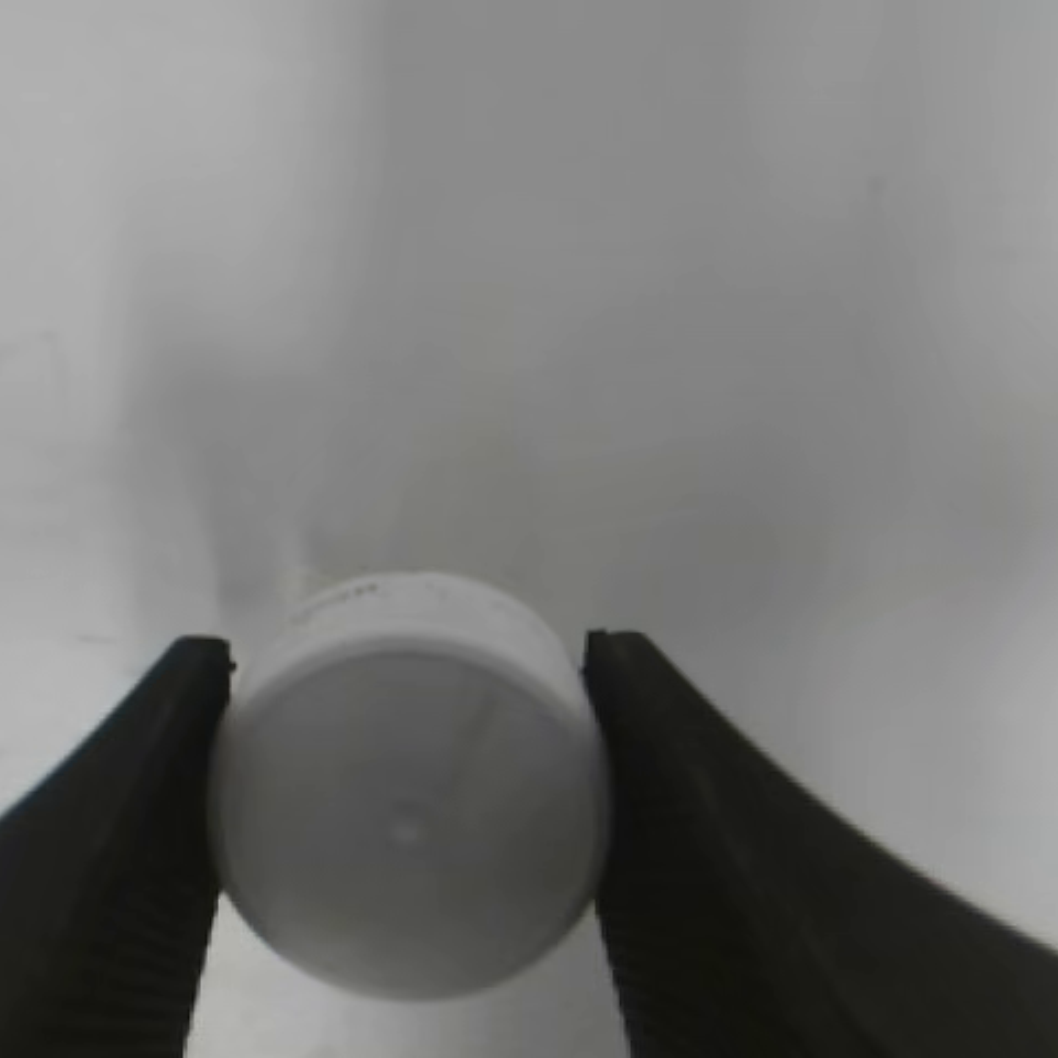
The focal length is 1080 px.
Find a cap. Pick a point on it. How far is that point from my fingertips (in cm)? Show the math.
Where the fingertips would meet: at (411, 715), depth ≈ 12.1 cm
Cap: at (411, 814), depth ≈ 10.2 cm
Forward = object depth − fingertip depth = 10.2 − 12.1 = -1.9 cm
Right of the fingertips ≈ 0.0 cm
Down from the fingertips ≈ 0.5 cm
Straight-line distance = √(forward² + right² + down²) = √((-1.9)² + 0.0² + 0.5²) = 2.0 cm
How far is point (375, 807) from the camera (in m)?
0.10
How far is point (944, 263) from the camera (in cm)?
11.2
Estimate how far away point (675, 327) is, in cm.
11.4
